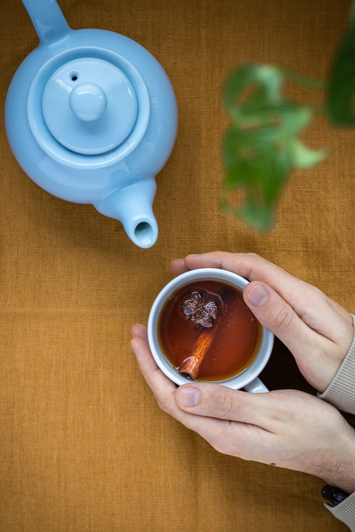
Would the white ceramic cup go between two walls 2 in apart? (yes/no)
No
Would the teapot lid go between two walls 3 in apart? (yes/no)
Yes
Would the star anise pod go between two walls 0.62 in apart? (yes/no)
No
